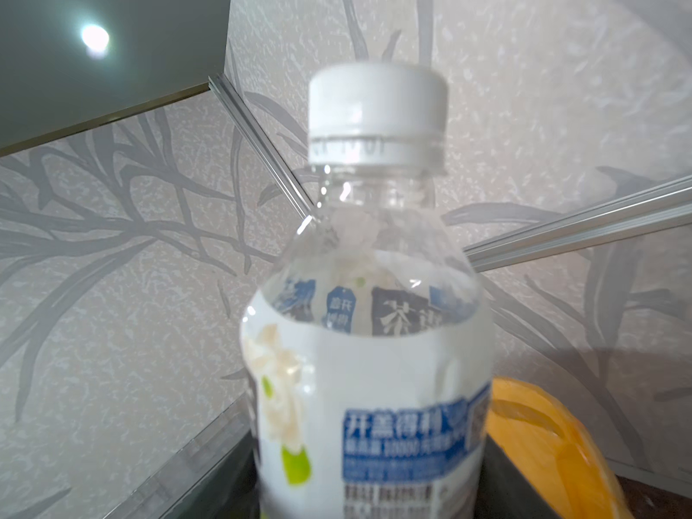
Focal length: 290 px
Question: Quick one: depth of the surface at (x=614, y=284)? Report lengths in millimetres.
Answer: From the lens, the surface at (x=614, y=284) is about 319 mm away.

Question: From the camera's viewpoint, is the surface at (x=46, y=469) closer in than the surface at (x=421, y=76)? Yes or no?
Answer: no

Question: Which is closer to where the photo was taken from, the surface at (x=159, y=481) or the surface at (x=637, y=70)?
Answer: Of the surface at (x=159, y=481) and the surface at (x=637, y=70), nearest the camera position is the surface at (x=637, y=70).

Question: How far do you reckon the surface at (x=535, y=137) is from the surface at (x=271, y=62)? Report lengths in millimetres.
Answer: The surface at (x=535, y=137) and the surface at (x=271, y=62) sit about 454 mm from each other.

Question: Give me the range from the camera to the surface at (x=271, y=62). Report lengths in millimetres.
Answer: From the lens, the surface at (x=271, y=62) is about 530 mm away.

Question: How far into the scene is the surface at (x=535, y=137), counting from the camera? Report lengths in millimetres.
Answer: The distance between the lens and the surface at (x=535, y=137) is 301 mm.

